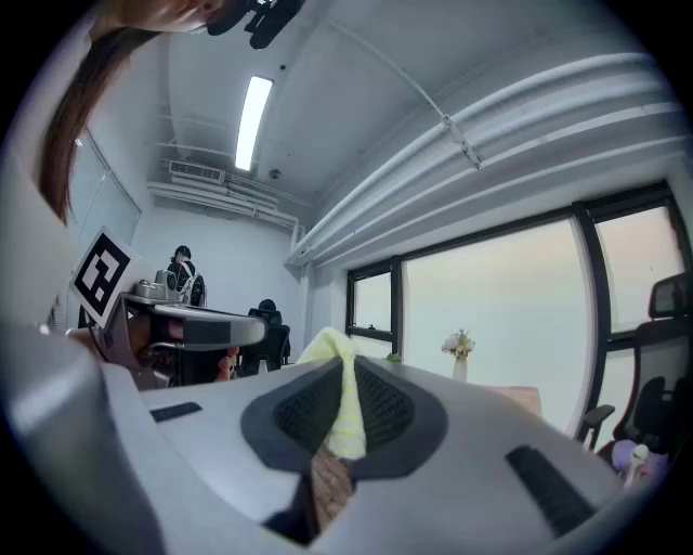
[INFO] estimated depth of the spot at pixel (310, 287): 2.89 m
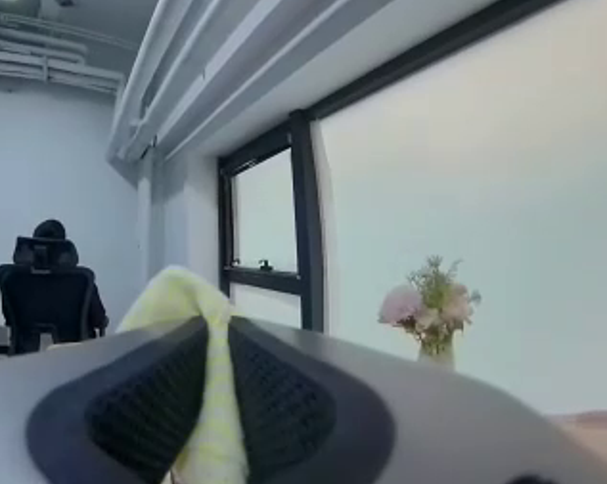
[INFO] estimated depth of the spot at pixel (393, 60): 1.04 m
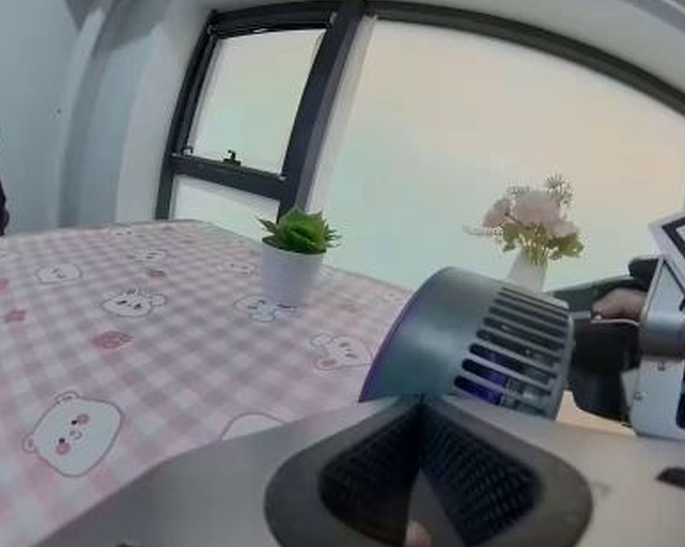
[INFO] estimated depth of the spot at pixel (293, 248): 0.44 m
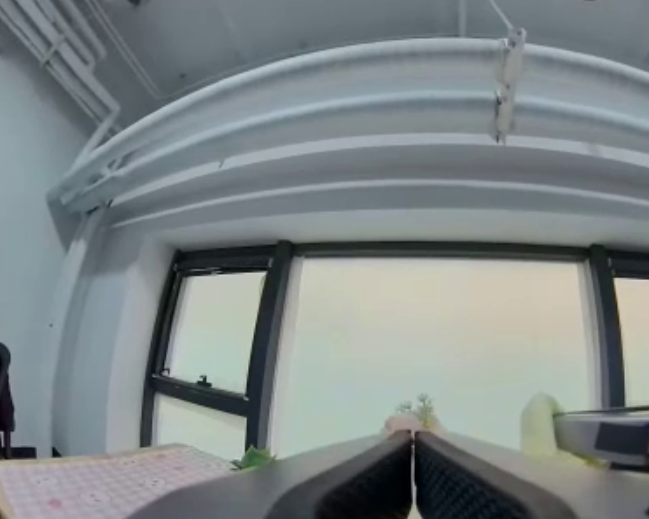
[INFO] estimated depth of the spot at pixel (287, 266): 1.53 m
